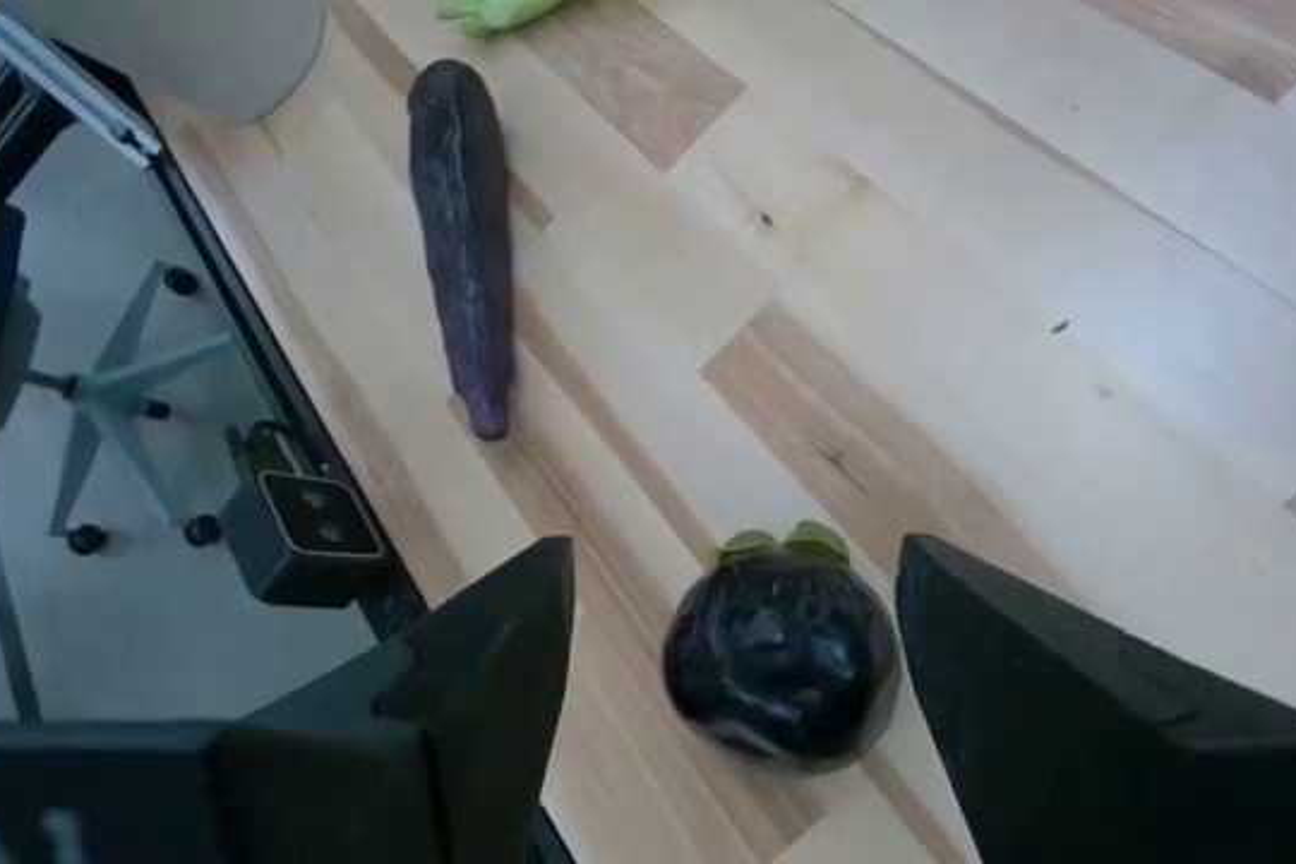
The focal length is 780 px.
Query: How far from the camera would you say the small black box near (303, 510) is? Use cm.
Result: 29.6
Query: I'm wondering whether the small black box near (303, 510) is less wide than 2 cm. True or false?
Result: False.
